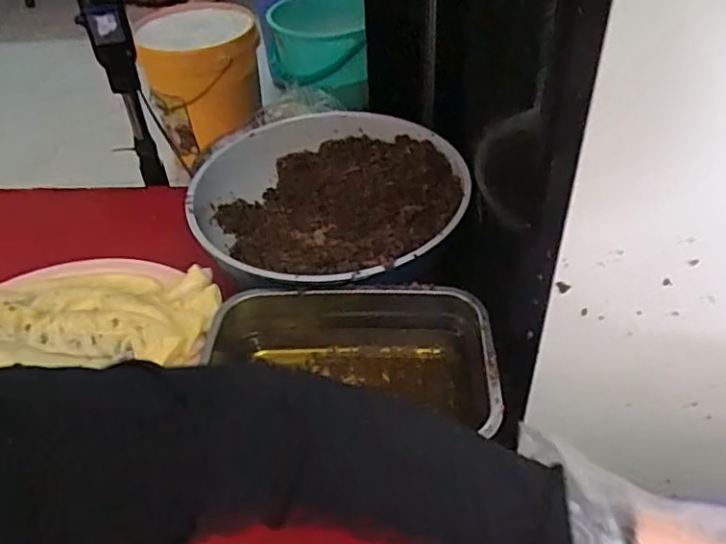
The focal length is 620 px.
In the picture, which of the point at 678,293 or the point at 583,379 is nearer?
the point at 678,293

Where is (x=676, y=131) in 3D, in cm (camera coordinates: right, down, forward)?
(16.6, -7.4, 33.1)

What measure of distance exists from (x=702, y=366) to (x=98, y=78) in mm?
830

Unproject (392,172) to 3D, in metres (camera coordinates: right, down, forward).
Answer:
(0.030, -0.102, 0.640)

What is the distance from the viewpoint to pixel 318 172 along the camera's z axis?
685 mm

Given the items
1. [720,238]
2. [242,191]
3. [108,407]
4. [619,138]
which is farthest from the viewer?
[242,191]

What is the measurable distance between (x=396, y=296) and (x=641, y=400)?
0.20m

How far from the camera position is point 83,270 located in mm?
597

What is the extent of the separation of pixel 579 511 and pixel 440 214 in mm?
320

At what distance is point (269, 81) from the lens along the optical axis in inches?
56.93

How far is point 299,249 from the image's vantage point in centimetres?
62.8

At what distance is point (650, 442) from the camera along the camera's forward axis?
0.53 metres

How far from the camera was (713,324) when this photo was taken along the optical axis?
0.43 meters

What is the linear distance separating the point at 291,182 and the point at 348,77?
0.79 m

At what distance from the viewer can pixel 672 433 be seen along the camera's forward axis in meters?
0.52

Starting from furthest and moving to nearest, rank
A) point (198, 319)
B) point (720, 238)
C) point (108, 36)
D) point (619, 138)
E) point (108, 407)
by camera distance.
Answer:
point (108, 36)
point (198, 319)
point (720, 238)
point (619, 138)
point (108, 407)

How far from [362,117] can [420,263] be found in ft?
0.73

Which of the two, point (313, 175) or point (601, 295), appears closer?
point (601, 295)

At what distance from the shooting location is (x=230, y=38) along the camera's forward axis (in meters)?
1.34

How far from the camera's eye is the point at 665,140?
13.16 inches

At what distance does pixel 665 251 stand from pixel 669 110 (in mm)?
101

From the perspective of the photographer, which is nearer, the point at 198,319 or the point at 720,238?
the point at 720,238

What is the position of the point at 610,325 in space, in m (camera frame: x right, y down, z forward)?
(0.169, 0.037, 0.428)
